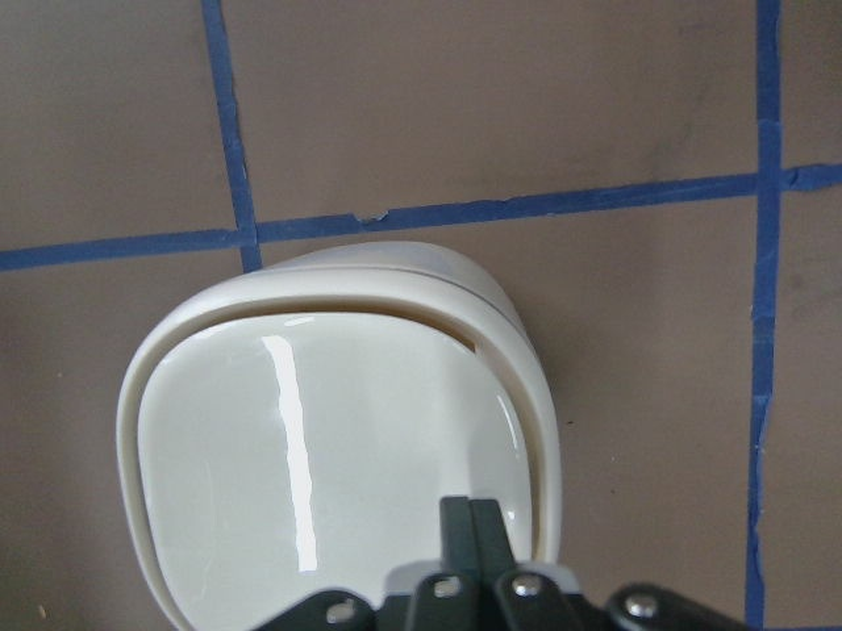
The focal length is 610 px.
Is the lid at (330, 460) leftward or rightward of the gripper? Format: JSON
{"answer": "left"}
Ignoring left-right and up-down, how far ahead of the fingers along the gripper's pointing direction is the lid at (330, 460), in inches? Format: JSON
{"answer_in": 0.3}
